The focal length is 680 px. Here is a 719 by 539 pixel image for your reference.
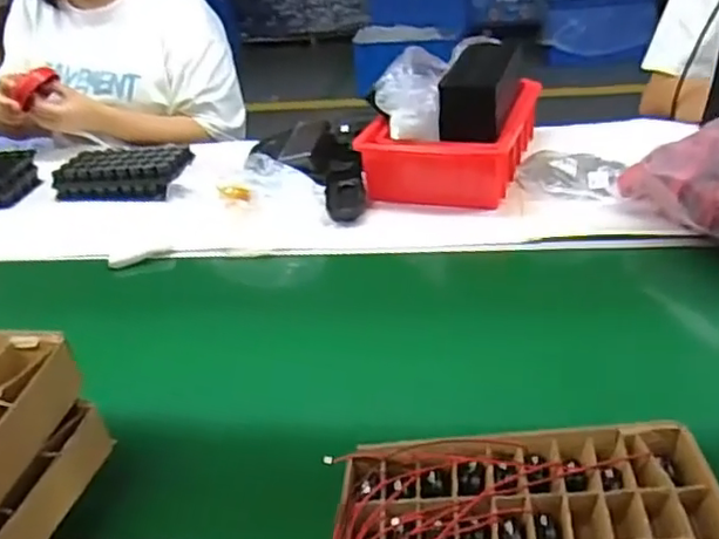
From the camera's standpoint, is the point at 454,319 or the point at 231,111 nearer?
the point at 454,319

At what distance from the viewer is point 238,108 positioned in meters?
1.364

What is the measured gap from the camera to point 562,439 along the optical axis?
0.492 m

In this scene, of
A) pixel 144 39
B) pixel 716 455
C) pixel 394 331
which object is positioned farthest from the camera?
pixel 144 39

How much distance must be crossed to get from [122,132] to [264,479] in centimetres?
68.0

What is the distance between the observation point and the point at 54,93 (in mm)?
1238

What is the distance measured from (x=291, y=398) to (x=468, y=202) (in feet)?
1.254

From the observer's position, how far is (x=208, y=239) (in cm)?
88.8

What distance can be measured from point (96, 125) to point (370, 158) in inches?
23.60

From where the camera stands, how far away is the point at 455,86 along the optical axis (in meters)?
0.876

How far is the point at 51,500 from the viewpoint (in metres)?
0.474

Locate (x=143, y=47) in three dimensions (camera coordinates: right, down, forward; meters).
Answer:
(-0.411, -0.425, 1.340)

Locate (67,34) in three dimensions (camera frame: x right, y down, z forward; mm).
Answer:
(-576, -466, 1396)

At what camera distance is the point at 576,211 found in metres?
0.836

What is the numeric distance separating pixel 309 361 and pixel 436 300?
20.4 centimetres

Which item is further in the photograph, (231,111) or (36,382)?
(231,111)

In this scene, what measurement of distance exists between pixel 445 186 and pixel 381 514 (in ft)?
1.717

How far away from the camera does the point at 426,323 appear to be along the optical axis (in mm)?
998

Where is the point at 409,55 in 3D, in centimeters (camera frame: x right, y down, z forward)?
(7.6, -32.3, 102.9)

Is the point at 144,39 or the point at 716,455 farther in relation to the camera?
the point at 144,39

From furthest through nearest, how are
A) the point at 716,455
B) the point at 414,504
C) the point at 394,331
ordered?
the point at 394,331 → the point at 716,455 → the point at 414,504

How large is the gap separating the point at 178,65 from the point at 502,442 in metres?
1.074

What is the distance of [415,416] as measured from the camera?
3.324 feet
